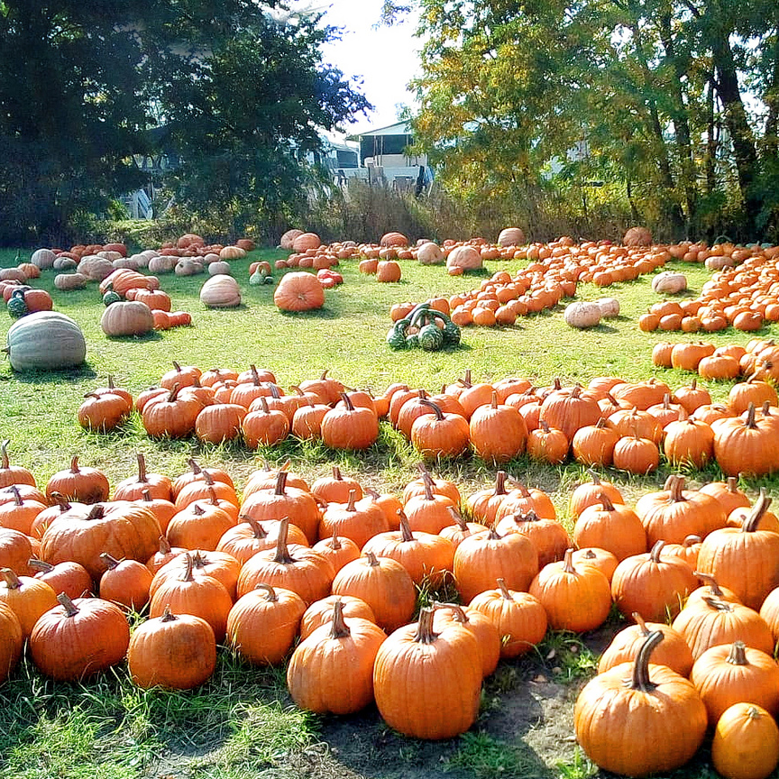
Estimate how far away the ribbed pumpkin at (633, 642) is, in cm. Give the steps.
Opposite edges: (601, 656), (694, 661)
Physical size ≈ 33.6 cm
Size in the image = √((694 - 601)² + (661 - 656)²) = 93 px
Focal length ≈ 920 px
Depth = focal length · physical size / size in the image = 920 · 33.6 / 93 = 332.4 cm
